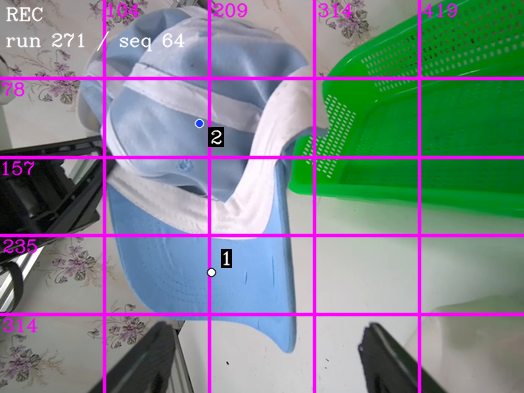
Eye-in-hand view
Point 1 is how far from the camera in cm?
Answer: 19.7 cm.
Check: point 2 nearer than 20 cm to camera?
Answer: Yes.
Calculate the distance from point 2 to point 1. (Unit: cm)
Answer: 10.9 cm.
